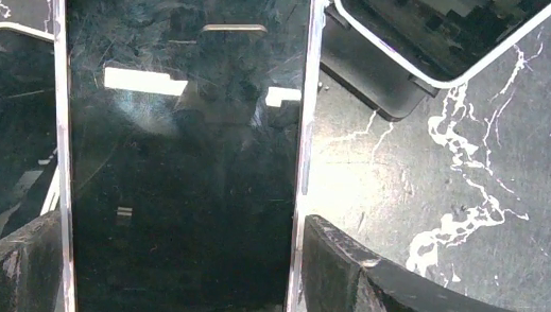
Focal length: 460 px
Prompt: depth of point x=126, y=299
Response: 14.3 centimeters

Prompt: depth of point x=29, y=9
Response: 27.3 centimeters

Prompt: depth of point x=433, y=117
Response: 28.5 centimeters

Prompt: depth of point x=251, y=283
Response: 14.7 centimeters

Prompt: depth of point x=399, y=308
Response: 7.7 centimeters

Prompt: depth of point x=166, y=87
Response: 13.1 centimeters

